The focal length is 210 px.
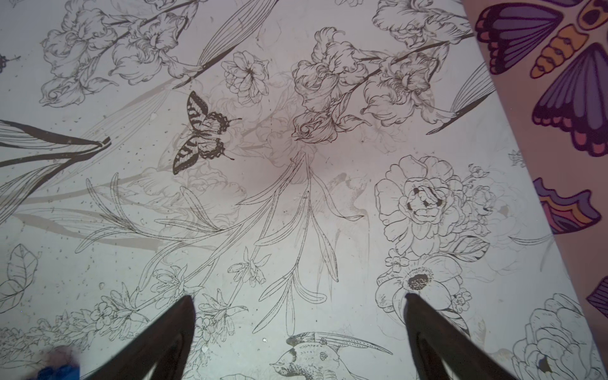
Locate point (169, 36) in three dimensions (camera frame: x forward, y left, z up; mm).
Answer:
(256, 155, 166)

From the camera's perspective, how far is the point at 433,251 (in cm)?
23.7

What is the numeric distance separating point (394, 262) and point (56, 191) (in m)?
0.370

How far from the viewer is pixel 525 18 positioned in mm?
253

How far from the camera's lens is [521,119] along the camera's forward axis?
265mm

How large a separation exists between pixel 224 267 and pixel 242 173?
0.095 m

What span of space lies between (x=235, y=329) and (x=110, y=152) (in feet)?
0.735

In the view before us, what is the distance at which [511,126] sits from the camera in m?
0.269

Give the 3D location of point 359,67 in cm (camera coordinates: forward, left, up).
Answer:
(26.1, -7.5, 13.4)

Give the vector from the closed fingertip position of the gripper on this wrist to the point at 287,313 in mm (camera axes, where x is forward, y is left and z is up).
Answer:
(128, 12, -73)

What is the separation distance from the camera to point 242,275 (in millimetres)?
226

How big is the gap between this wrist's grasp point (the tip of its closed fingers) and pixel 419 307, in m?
0.049

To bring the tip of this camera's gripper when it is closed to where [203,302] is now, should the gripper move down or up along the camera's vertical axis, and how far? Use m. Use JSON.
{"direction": "down", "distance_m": 0.061}

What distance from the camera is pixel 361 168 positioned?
246 mm

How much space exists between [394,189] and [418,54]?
0.162m

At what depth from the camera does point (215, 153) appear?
0.241 metres

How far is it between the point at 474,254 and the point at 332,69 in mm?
257

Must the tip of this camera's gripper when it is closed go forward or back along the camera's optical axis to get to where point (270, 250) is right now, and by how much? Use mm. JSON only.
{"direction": "forward", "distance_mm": 135}

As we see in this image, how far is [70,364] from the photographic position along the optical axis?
0.683ft

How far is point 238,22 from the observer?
0.262 m

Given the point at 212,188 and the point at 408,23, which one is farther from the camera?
the point at 408,23

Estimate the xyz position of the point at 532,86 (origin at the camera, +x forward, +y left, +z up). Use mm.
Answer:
(262, -287, 113)

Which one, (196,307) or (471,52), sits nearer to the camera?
(196,307)

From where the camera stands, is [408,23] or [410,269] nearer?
[410,269]

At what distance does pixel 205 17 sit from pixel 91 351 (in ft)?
1.176
